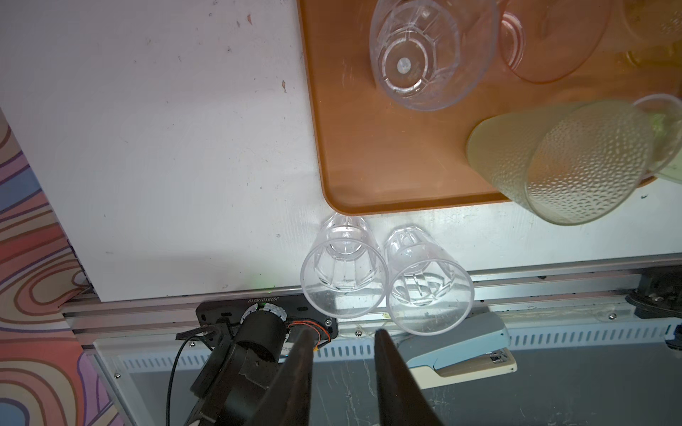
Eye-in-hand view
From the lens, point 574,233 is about two hundred ninety-eight millimetres away.
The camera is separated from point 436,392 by three hundred eighty-six millimetres.
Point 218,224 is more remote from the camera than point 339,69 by sixty-four millimetres.
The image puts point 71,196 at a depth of three hundred two millimetres.
